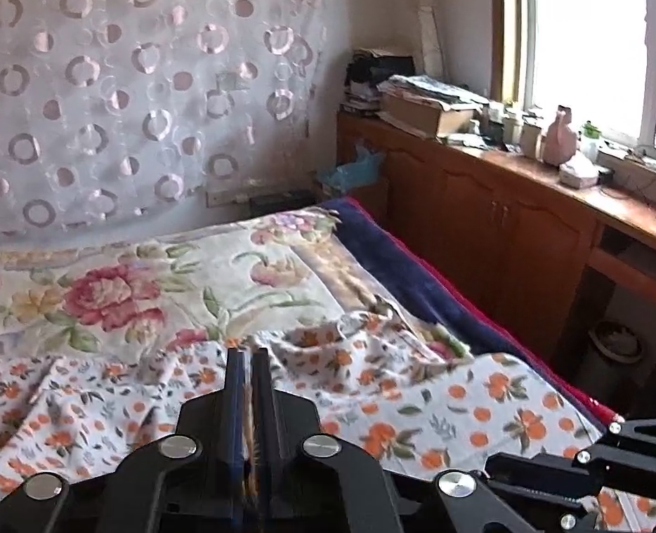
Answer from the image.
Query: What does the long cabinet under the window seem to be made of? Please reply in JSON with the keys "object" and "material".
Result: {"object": "long cabinet under the window", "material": "wood"}
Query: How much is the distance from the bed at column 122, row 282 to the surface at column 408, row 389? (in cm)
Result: about 90cm
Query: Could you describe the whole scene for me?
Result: This is a bedroom with a bed covered in floral bedding, and a black gripper is visible in the foreground. A reddish-brown cabinet runs along the right side beneath a bright window, its top cluttered with papers, a box and various containers. A pale curtain or covering patterned with circles and rings hangs at the back left.
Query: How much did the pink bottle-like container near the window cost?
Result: Can't tell from the photo.
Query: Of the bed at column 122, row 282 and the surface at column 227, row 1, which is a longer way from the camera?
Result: the surface at column 227, row 1
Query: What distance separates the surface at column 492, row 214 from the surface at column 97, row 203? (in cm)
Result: about 174cm
